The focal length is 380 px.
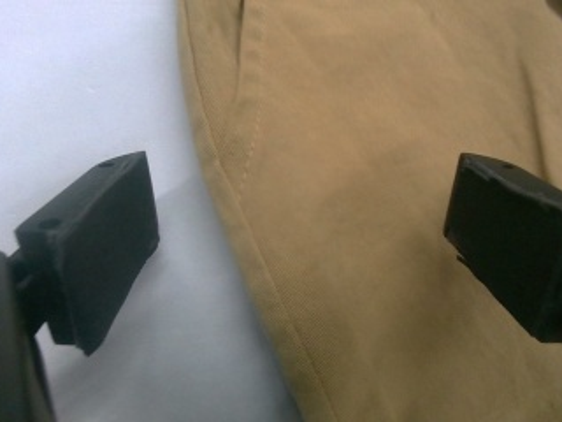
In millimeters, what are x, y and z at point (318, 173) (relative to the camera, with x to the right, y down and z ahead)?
(11, -11, 110)

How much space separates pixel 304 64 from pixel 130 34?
0.190 ft

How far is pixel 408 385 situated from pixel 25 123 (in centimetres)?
12.9

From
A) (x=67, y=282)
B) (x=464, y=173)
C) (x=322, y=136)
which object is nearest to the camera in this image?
(x=67, y=282)

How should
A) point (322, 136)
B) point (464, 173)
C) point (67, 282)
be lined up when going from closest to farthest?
point (67, 282) → point (464, 173) → point (322, 136)

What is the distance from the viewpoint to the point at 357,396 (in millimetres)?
94

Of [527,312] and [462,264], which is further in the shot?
[462,264]

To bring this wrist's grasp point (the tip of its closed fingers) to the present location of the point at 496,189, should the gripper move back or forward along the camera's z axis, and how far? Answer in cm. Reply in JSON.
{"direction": "back", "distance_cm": 2.6}

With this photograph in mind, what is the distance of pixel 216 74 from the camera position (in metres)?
0.118

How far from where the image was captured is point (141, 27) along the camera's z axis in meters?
0.125

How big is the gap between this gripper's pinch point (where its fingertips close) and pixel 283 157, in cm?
1.2

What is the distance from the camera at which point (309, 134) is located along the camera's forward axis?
0.115m

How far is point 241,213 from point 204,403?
0.048m

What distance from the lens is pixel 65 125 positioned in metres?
0.111

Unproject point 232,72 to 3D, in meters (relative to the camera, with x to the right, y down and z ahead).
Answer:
(-0.015, -0.043, 0.119)

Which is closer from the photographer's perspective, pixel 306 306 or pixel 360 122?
pixel 306 306

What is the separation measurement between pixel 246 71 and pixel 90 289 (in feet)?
0.262

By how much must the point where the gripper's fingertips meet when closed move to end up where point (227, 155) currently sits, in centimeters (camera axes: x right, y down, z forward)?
(-1.7, -1.0, -0.8)

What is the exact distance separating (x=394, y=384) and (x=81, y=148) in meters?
0.107

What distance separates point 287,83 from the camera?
0.120 metres

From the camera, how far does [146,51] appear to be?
122 mm

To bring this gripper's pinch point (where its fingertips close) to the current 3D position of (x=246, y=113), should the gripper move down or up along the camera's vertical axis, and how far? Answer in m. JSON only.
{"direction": "up", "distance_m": 0.024}

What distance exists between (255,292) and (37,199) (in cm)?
6.5

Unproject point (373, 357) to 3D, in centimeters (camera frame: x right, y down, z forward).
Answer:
(2.3, 3.7, 9.7)

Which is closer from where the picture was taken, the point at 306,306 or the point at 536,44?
the point at 306,306

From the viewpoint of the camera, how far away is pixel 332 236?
10.5 centimetres

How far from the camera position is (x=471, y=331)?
98 millimetres
